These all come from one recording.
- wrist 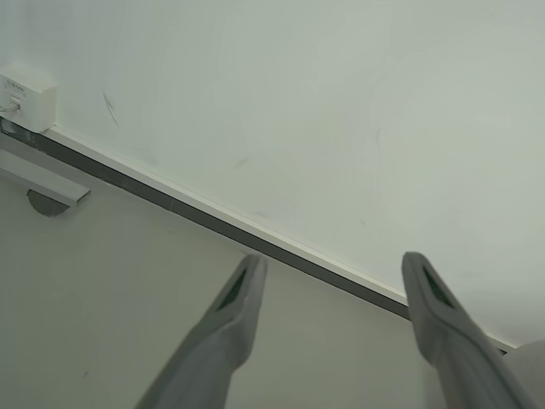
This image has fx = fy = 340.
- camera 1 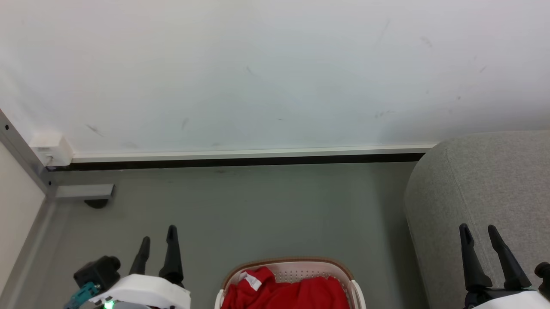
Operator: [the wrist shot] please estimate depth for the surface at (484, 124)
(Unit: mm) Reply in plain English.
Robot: 539 mm.
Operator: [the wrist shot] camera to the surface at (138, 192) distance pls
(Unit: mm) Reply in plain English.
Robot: 787 mm, roughly.
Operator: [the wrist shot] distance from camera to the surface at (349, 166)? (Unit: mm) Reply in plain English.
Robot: About 641 mm from the camera.
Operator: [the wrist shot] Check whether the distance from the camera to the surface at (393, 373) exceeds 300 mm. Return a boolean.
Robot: true
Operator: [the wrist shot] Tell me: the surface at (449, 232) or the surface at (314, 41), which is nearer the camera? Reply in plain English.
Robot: Going with the surface at (314, 41).
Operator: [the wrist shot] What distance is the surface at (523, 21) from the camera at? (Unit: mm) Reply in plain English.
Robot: I'd estimate 458 mm.
